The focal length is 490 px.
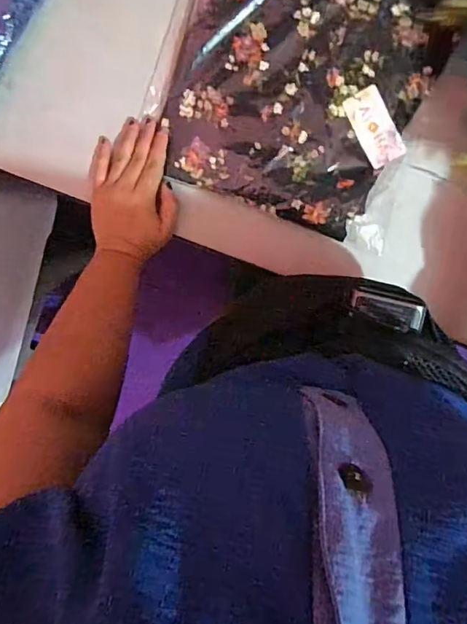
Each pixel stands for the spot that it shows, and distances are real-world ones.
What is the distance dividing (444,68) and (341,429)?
401 mm

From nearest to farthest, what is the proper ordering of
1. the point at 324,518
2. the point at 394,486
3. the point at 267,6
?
the point at 324,518, the point at 394,486, the point at 267,6

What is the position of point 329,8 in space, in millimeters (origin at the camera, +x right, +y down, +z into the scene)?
(94, -296, 455)

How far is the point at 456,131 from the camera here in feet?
1.57

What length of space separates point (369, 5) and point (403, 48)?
0.172 feet

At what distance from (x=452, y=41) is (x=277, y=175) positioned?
21.6 cm

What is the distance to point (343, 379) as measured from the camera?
32.0 cm

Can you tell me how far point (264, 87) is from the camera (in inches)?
18.75

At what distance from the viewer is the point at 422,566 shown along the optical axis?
20.8cm

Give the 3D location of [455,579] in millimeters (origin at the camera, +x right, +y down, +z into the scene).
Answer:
(90, 107, 206)

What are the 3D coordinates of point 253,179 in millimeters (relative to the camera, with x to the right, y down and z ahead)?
(21, -136, 493)

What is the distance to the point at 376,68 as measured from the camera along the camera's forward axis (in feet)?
1.54

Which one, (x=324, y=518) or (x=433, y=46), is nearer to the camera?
(x=324, y=518)

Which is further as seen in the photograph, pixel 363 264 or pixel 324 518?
pixel 363 264

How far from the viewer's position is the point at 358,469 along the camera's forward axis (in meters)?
0.24

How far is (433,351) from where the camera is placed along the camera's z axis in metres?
0.35

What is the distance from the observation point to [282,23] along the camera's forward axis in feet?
1.51

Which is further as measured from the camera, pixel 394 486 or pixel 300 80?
pixel 300 80

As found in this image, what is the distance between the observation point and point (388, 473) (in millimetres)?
243

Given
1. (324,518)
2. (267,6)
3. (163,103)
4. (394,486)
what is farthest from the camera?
(163,103)

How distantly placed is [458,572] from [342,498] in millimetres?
52

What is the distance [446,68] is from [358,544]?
458mm

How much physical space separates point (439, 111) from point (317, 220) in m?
0.16
